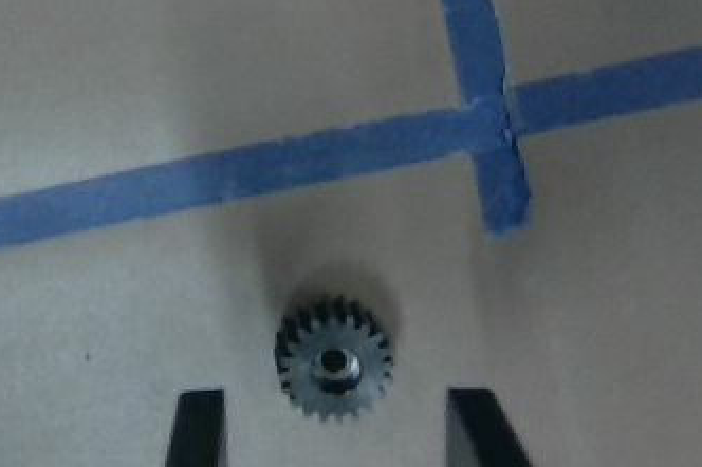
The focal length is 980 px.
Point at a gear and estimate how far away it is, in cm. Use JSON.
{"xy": [335, 360], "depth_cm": 19.1}
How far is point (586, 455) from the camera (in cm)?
19.5
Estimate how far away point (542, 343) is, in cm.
19.3
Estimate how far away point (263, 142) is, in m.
0.192
